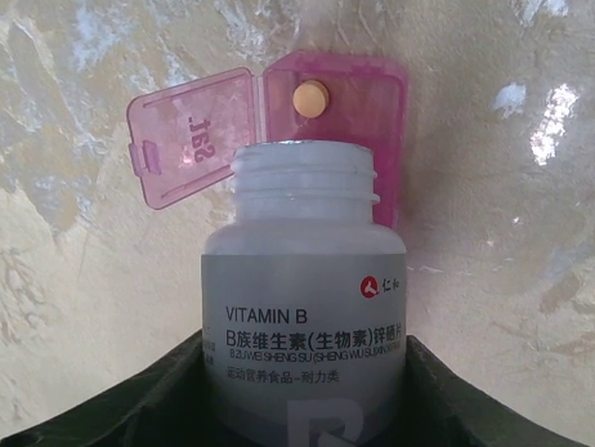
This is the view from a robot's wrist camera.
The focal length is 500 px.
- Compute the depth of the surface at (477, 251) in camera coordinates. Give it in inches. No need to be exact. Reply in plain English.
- Depth: 7 inches.
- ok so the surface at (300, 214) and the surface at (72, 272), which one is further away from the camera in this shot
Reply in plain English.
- I'd go with the surface at (72, 272).
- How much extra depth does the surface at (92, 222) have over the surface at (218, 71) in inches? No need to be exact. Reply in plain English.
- I'd say 2 inches.
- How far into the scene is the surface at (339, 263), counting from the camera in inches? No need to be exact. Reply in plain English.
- Roughly 4 inches.
